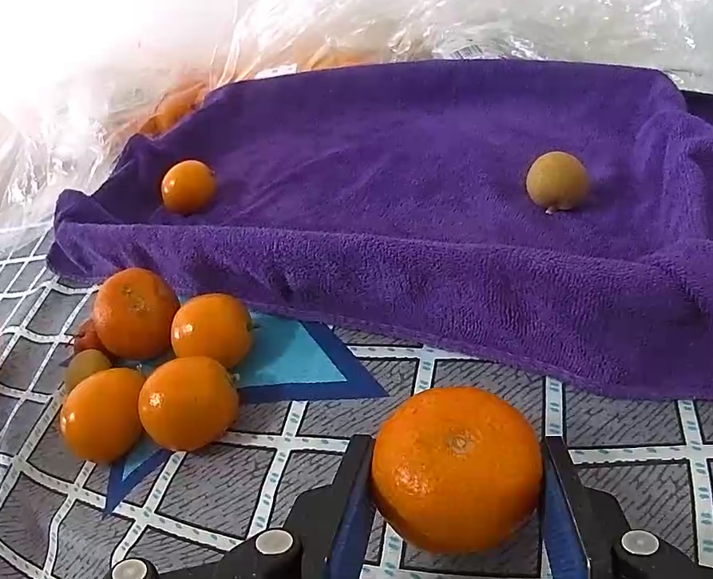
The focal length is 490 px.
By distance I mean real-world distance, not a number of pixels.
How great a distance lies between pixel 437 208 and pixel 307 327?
84mm

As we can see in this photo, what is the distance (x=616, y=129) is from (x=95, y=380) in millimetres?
289

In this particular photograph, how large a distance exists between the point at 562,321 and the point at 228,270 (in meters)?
0.131

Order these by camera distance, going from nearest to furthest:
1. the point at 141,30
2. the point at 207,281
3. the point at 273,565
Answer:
the point at 273,565 → the point at 207,281 → the point at 141,30

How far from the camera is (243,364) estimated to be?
0.618 feet

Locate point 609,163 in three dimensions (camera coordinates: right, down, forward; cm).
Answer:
(12.9, -6.9, 22.6)

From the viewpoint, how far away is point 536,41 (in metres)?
0.308

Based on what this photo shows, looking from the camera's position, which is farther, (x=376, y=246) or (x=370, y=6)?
(x=370, y=6)

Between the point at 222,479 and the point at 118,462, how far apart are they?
5.0 centimetres

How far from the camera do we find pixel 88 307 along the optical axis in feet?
0.842

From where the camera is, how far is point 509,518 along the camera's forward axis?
90mm

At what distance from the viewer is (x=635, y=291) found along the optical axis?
12.1 cm

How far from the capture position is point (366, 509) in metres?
0.097

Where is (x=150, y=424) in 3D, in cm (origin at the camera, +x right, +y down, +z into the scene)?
(-7.2, 4.3, 15.3)

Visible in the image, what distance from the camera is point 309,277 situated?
178mm

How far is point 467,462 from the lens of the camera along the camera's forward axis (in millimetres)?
94

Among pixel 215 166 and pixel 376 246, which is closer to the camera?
pixel 376 246

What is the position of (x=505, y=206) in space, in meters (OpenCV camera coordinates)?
(0.066, -0.038, 0.212)

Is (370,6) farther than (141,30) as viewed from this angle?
No

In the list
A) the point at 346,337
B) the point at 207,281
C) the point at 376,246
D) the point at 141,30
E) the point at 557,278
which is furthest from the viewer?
the point at 141,30

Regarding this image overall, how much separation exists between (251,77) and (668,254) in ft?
1.319

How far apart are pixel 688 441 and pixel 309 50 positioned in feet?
1.340

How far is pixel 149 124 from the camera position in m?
0.436
